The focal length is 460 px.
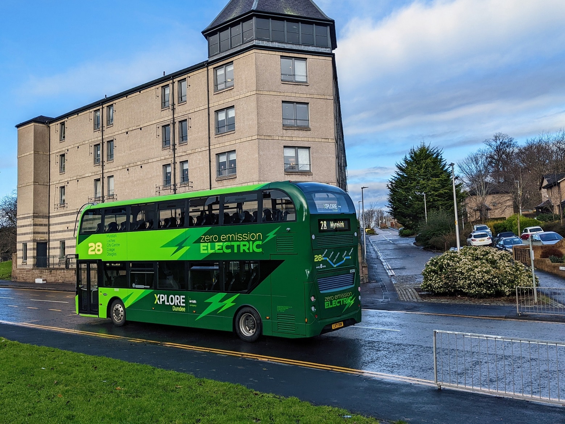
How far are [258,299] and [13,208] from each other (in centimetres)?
7279

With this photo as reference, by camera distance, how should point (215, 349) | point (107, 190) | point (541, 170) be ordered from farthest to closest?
1. point (541, 170)
2. point (107, 190)
3. point (215, 349)

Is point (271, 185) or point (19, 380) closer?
point (19, 380)

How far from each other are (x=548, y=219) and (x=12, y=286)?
5329cm

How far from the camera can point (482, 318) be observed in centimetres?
1589

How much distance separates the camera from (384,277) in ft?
98.4

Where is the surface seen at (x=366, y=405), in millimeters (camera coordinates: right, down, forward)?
(1363, 3153, 7457)

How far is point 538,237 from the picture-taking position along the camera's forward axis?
34.1 metres

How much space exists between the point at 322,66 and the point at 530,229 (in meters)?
25.2

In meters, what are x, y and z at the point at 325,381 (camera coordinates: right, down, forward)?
(0.84, 3.30, 8.94)

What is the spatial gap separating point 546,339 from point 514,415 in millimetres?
6109

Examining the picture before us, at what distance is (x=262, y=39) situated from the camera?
2950cm

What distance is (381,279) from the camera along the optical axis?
95.7 ft

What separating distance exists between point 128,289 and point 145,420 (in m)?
9.93

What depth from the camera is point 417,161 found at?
219 ft

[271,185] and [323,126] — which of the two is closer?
[271,185]

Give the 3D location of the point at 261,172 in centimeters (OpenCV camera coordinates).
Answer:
(-135, -247, 2883)

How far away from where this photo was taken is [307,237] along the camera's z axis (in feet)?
38.1

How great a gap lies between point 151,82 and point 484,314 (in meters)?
27.7

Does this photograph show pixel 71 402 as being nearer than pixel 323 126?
Yes

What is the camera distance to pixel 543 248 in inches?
1216

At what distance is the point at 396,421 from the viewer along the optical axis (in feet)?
21.8

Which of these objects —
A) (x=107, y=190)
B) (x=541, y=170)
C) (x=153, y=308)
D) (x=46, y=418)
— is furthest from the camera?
(x=541, y=170)
